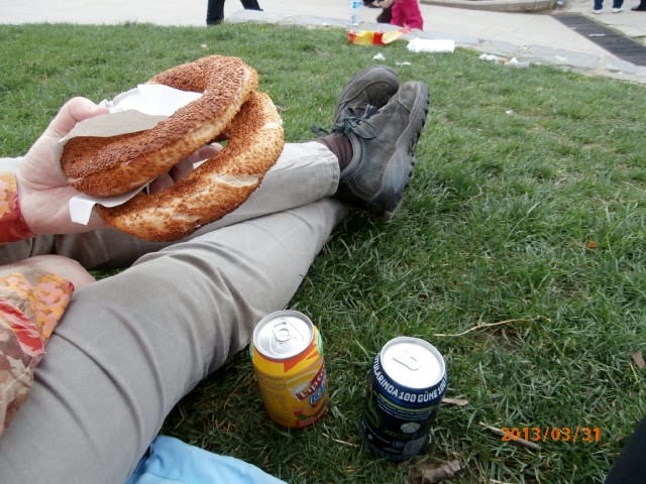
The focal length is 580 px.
the yellow soda can near column 290, row 368 width estimate ... 7 cm
camera range to the yellow soda can near column 290, row 368 ... 54 cm
the yellow soda can near column 290, row 368 maximum length ... 11 cm
